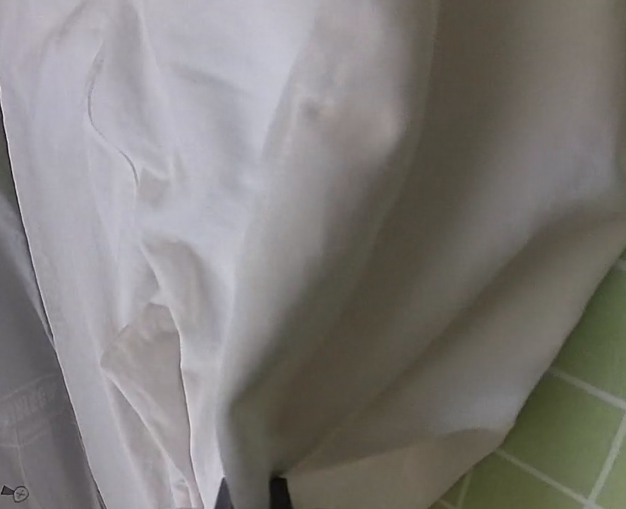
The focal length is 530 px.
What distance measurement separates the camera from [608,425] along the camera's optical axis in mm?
123

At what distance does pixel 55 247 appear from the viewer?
47.9cm

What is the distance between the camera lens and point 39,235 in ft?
1.598

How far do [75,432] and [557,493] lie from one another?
0.644 m

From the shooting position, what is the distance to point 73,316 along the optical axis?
0.504 m

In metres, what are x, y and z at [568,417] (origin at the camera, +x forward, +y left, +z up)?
(0.134, -0.075, -0.043)

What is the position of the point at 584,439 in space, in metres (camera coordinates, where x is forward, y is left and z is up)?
(0.130, -0.080, -0.049)

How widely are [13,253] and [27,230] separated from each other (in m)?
0.035

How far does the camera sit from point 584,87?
96 mm

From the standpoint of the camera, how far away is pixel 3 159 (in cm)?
46.4

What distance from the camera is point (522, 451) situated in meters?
0.148

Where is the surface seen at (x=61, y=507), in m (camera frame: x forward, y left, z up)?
(0.625, 0.362, -0.355)

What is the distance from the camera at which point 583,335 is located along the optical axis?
4.95 inches

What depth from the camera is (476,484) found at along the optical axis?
16.3 cm
